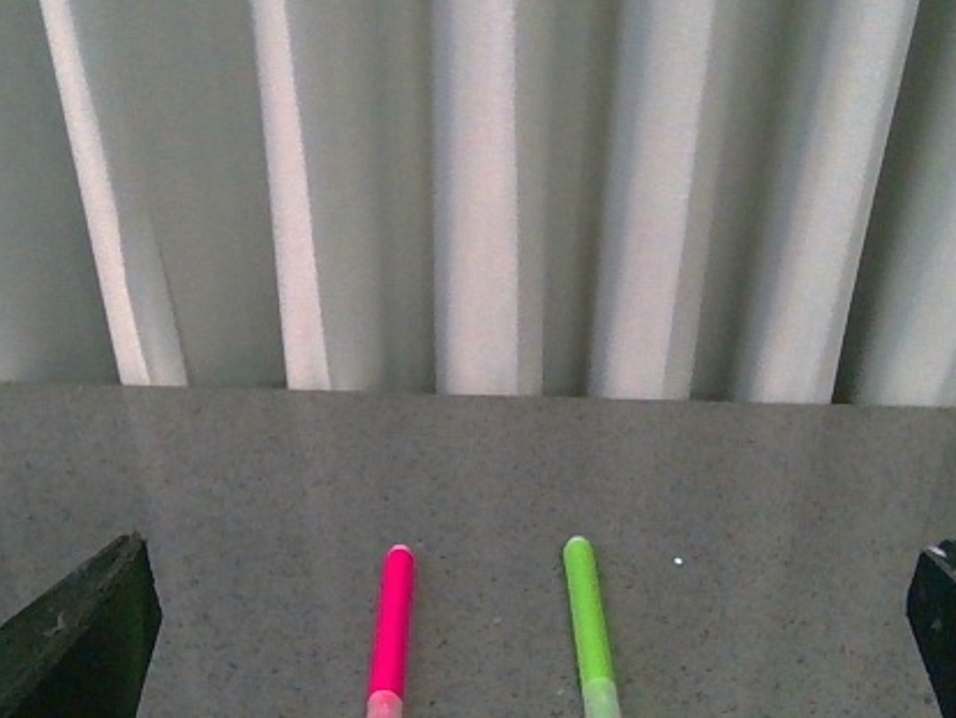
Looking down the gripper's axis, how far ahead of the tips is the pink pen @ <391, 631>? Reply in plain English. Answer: It's 24.0 centimeters.
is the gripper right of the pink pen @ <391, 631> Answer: yes
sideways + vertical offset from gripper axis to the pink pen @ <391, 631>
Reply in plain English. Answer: It's 3.3 centimeters left and 26.4 centimeters down.
